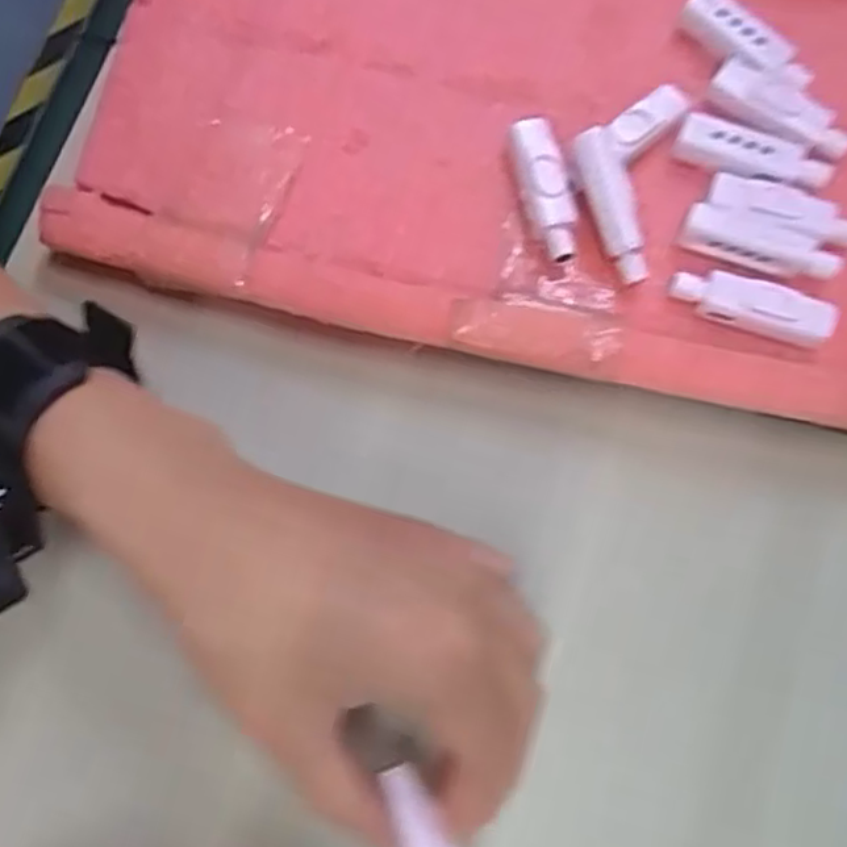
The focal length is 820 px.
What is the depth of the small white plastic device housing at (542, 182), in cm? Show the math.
Opposite edges: (525, 118), (563, 265)
Physical size ≈ 5.8 cm
Size in pixels = sqrt((563 - 525)^2 + (265 - 118)^2) = 152 px
Distance = focal length * physical size / size in pixels = 820 * 5.8 / 152 = 31.3 cm
